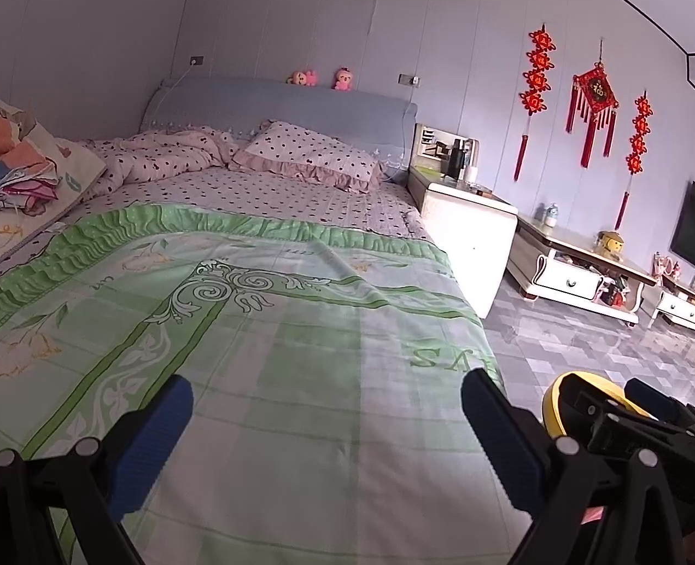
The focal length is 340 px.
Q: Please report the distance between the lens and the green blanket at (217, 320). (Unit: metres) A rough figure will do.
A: The green blanket at (217, 320) sits about 0.5 m away.
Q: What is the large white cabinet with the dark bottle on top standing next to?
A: The white cabinet stands next to the head of the bed.
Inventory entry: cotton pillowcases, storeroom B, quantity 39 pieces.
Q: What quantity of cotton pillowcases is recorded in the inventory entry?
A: 39 pieces
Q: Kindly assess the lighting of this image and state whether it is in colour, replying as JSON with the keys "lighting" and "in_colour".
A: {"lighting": "indoor, moderately bright, with a dimmer upper left corner", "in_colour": true}
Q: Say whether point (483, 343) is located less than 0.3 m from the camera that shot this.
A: Nope
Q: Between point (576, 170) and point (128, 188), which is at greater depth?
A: Point (576, 170) is the more distant one.
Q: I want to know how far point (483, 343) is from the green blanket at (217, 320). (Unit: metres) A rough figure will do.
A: Just about 0.4 m.
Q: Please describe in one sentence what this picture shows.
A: The picture shows a bedroom with a large bed covered in patterned bedding, white cabinets along the wall, red hanging ornaments, and black gripper parts in the foreground.
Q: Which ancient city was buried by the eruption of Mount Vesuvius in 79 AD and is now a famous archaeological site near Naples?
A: The ancient city was Pompeii.
